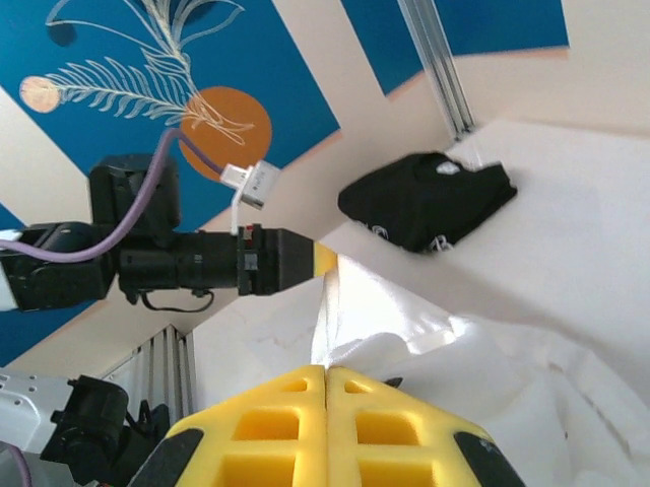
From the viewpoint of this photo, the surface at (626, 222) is 43 cm away.
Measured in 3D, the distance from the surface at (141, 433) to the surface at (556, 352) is 48 cm.
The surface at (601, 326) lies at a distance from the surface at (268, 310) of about 45 cm.
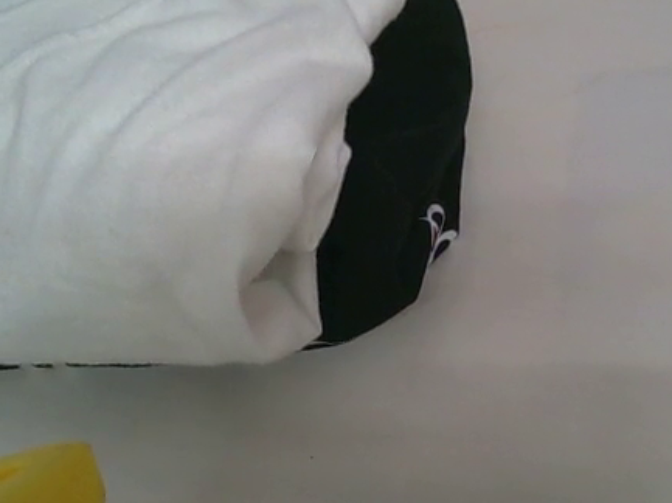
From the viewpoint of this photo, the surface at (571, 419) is 16 cm away.
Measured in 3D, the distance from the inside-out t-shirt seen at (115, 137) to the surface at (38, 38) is 5 cm.
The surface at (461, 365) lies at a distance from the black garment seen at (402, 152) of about 7 cm.
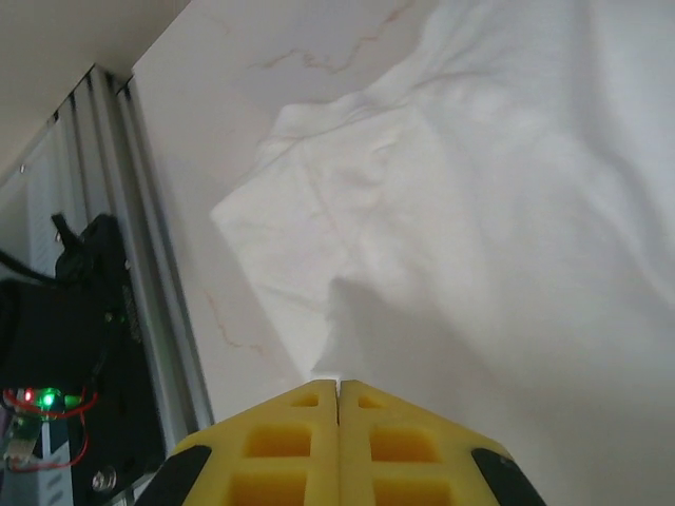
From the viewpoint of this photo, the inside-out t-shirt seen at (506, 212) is 15 cm away.
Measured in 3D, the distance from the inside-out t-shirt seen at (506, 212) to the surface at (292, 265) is 10 cm.
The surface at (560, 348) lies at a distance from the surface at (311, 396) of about 10 cm.
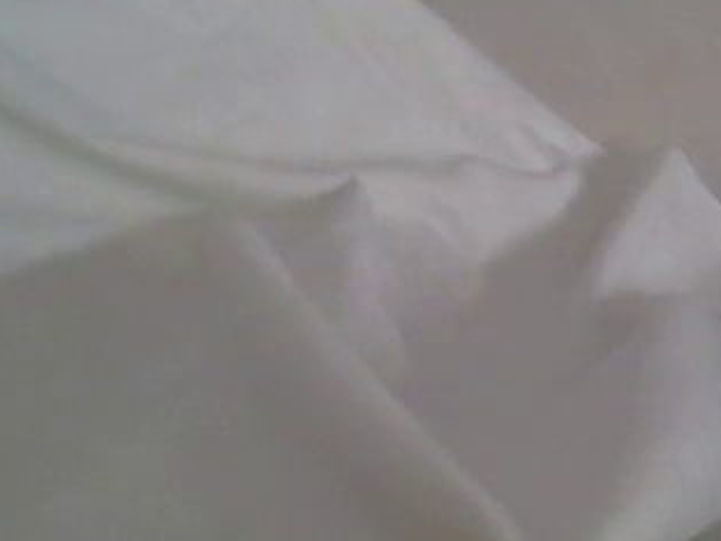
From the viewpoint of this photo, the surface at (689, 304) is 30 cm away.
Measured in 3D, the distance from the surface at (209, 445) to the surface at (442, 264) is 10 cm.
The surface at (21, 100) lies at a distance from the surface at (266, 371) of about 12 cm.
